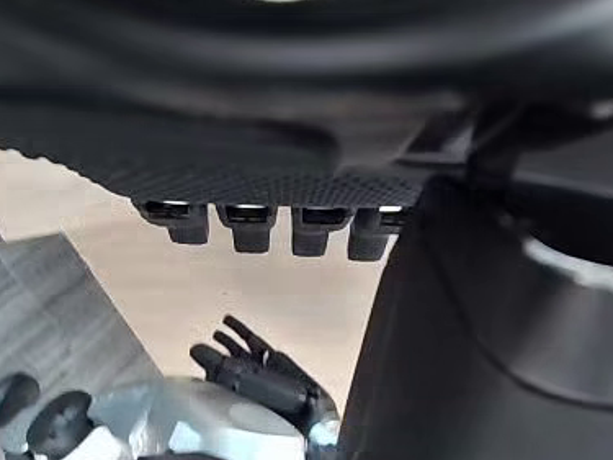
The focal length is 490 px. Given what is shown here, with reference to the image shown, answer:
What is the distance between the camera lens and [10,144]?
0.209 feet

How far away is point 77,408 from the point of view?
378 mm

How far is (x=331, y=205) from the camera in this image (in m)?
0.085

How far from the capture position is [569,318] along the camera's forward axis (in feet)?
0.142

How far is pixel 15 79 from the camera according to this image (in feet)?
0.163

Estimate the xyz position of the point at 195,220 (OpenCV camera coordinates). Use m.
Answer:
(-0.028, -0.002, 0.122)

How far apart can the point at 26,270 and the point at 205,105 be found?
0.886 metres

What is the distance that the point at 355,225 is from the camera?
13.0 cm

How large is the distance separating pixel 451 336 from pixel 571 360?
11 mm

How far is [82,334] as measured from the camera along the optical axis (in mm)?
870

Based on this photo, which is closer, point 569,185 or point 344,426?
point 569,185

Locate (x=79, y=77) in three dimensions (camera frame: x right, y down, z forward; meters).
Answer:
(-0.022, -0.015, 0.049)

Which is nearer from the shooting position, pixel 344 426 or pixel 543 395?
pixel 543 395

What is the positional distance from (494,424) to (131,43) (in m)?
0.050

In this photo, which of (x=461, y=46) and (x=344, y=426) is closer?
(x=461, y=46)

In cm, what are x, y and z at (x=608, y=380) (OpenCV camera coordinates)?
(2.7, 1.4, 4.4)

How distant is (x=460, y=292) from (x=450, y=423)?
0.014 metres

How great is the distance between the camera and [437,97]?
49mm

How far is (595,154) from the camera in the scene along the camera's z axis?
51 mm
